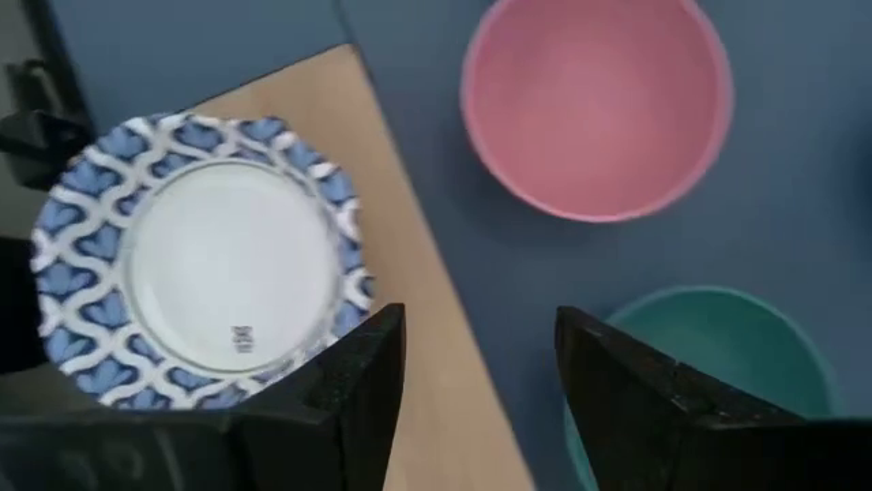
Input: How would the gripper need to translate, in its own coordinates, for its tips to touch the pink bowl located at column 597, row 87? Reply in plain English.
Output: I'd say 99 millimeters right, 54 millimeters up and 230 millimeters forward.
Input: From the tips of the fingers, how far is it to the green bowl located at column 706, row 325? Reply in plain English.
Output: About 251 millimeters straight-line.
